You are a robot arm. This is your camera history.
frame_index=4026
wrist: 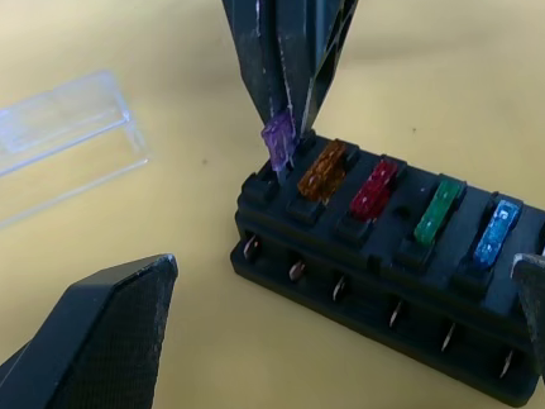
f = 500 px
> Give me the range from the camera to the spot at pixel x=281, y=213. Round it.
0.15 metres
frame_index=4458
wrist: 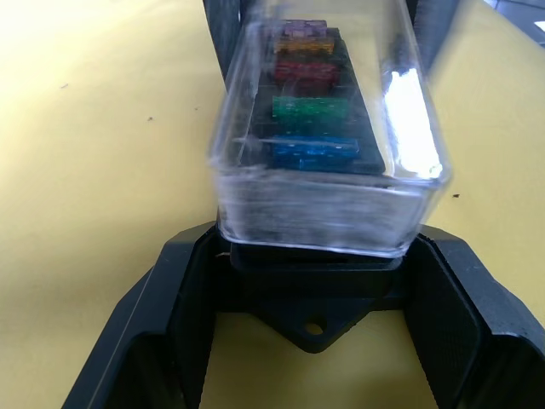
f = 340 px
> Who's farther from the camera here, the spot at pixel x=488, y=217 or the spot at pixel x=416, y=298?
the spot at pixel x=488, y=217
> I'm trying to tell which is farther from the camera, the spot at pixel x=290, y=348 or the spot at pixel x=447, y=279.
the spot at pixel x=290, y=348
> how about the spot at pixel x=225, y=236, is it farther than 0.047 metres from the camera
yes
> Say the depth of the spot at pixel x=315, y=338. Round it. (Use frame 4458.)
0.08 metres
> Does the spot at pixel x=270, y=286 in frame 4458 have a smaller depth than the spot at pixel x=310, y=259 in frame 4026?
yes
